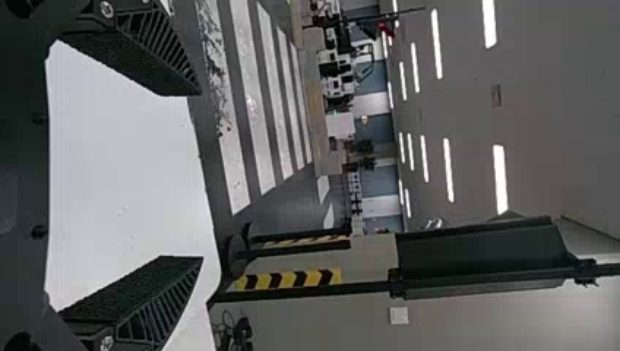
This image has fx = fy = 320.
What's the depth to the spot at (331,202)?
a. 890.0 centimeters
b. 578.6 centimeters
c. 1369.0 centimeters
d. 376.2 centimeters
a
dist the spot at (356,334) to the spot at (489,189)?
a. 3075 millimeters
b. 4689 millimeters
a
